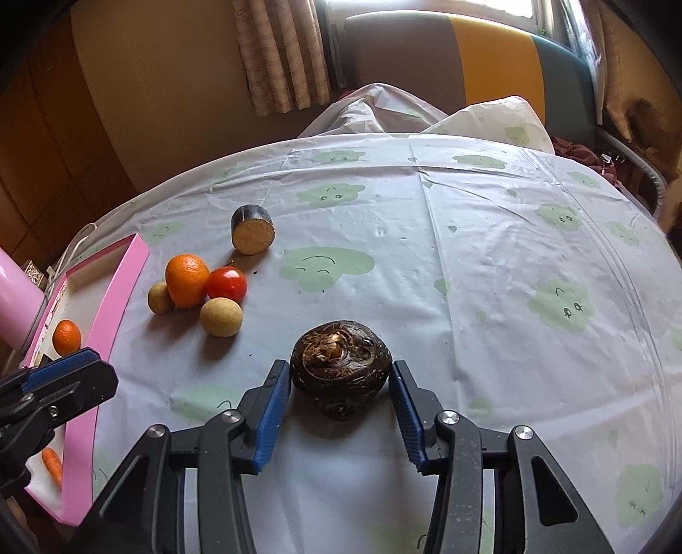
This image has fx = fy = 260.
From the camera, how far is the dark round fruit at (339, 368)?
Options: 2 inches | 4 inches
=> 4 inches
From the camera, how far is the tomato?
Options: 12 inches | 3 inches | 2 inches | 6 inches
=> 6 inches
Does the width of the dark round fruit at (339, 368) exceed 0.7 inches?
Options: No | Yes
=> Yes
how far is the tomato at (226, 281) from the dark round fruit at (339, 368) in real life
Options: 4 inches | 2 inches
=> 4 inches
